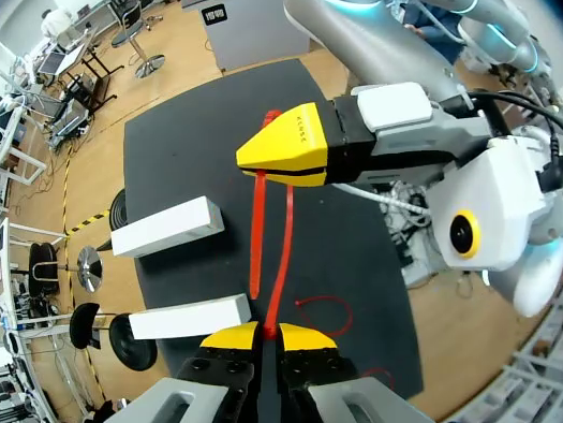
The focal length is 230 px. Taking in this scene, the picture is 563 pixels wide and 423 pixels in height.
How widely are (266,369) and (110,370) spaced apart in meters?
1.749

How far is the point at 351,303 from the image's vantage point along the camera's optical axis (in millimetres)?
506

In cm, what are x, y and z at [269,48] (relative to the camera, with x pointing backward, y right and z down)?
(-155.0, -8.2, -137.1)

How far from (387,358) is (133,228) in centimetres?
72.5

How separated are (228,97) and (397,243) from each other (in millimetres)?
1097

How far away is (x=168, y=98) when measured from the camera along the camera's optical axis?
5.394ft

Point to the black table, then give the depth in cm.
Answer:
(202, 155), 61.0 cm

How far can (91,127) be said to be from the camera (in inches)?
65.45

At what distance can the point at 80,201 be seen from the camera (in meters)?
1.458

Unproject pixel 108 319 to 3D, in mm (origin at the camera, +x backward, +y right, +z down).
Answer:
(-1224, -1328, 809)

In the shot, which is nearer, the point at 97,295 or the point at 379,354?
the point at 379,354

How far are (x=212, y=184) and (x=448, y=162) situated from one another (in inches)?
21.98

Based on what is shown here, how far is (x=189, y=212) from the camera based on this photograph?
45.7 cm

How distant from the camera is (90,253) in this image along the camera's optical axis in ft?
4.359

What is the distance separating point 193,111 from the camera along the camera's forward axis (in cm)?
65.1

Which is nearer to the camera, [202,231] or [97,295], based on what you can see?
[202,231]

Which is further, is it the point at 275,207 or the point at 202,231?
the point at 275,207

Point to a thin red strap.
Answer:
[287,238]

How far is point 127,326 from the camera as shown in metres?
0.849
